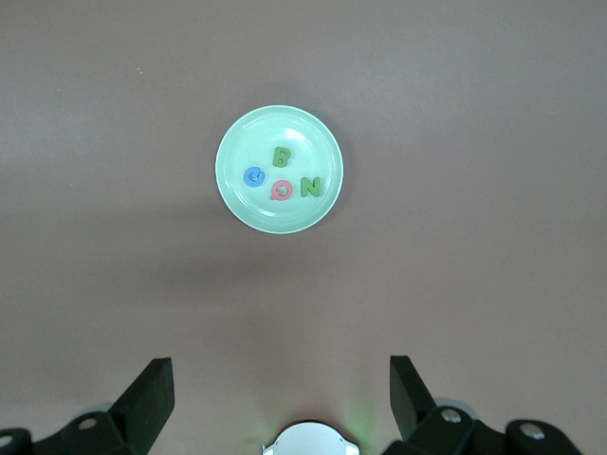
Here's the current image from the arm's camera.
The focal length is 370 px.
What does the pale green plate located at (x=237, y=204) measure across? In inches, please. 7.8 inches or so.
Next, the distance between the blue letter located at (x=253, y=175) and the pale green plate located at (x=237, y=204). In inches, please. Somewhere around 2.1 inches.
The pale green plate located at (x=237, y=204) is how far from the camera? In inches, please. The camera is 23.3 inches from the pale green plate located at (x=237, y=204).
